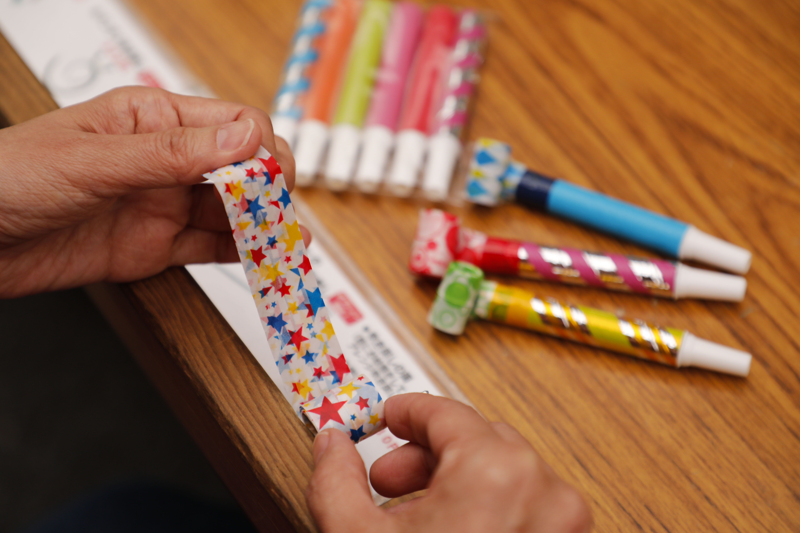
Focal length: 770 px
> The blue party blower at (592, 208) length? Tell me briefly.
My estimate is 13.3 cm.
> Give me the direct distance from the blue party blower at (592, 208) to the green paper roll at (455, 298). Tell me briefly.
Approximately 8.0 cm.
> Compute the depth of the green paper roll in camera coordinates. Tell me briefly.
Looks like 31.3 cm.
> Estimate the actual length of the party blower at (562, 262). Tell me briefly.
About 14.3 cm.
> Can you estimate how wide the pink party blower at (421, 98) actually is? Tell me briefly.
1.3 cm or so.
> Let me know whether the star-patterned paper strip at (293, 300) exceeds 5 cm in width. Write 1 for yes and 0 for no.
0
